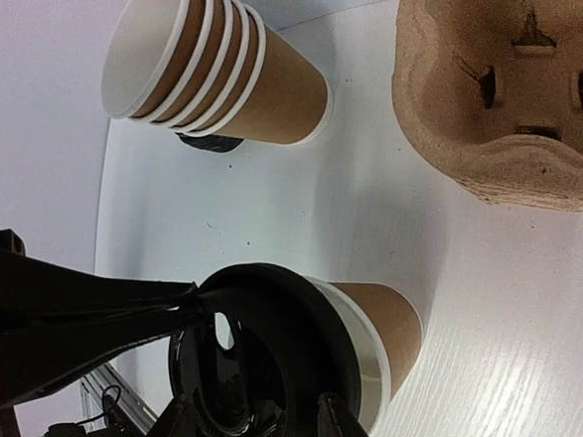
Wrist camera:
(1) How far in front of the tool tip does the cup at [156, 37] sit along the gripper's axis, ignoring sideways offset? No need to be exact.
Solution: 4 inches
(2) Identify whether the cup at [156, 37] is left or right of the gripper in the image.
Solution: left
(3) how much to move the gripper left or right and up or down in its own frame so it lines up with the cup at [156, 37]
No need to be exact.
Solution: 2 inches to the left / 4 inches up
